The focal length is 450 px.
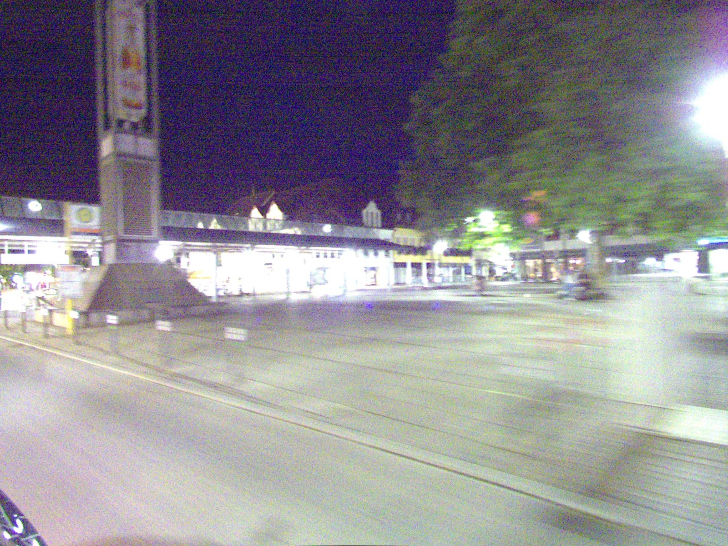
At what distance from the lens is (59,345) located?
1073cm

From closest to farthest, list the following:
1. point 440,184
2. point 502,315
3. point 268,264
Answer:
point 502,315, point 440,184, point 268,264

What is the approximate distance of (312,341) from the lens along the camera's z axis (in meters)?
10.1

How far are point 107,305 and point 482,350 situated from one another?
1226 centimetres

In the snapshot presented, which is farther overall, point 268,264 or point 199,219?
point 268,264

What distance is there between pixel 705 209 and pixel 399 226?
41.7 m

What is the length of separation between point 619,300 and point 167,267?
19.9 m

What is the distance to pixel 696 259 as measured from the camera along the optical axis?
4227cm

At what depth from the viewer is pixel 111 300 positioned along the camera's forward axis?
14937 millimetres

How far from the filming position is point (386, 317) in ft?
49.8

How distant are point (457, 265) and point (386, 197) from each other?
15053mm

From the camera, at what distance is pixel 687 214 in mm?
16715

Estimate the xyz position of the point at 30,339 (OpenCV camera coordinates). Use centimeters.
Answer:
(-900, 175, 1206)

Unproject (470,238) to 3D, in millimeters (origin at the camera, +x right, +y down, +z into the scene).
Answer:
(5387, -1723, 23171)

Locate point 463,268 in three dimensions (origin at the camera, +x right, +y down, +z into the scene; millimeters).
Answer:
(14857, -594, 68152)

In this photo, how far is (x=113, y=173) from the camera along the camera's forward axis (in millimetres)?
16110

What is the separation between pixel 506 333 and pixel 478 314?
5.02 m

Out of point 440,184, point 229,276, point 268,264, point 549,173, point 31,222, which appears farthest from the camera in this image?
point 229,276

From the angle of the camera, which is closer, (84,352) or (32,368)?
(32,368)

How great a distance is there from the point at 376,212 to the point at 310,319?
133ft

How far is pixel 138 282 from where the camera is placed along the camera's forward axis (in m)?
15.9

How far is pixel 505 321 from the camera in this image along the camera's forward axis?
13.3m

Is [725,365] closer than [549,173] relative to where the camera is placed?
Yes
